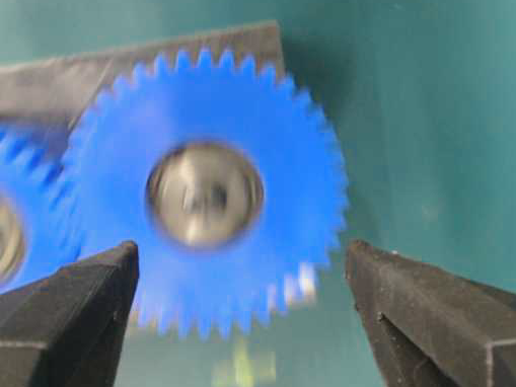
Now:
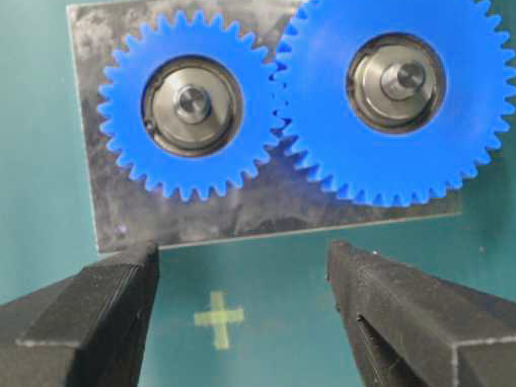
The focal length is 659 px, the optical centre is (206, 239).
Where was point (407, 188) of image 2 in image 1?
[224, 314]
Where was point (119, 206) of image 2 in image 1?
out of view
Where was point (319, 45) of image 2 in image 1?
[109, 159]
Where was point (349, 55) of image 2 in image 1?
[145, 168]
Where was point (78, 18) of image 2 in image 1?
out of view
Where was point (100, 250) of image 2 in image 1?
out of view
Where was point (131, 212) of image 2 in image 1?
out of view
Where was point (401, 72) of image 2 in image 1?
[196, 200]
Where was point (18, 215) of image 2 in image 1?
out of view
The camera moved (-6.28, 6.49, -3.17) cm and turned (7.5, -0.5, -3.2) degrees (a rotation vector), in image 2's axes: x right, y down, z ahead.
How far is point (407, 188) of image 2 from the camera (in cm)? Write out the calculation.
Match in image 1: (224, 314)
Lens distortion: small
Corrected for the turn = (224, 314) rotated by (-7.5, 0.5, 3.2) degrees = (223, 404)
Shift in y = 404 - 188 = 216 px
Pixels from centre = 404 - 239 = 165 px
Depth = (focal length * move down - pixels from centre * move ahead) / shift = (659 * 6.49 - 165 * (-3.17)) / 216 = (4276.91 - (-523.05)) / 216 = 4799.96 / 216 = 22.2 cm
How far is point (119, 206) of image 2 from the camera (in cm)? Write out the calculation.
Match in image 1: out of view, so can't triangulate
Estimated depth ~ 26.0 cm
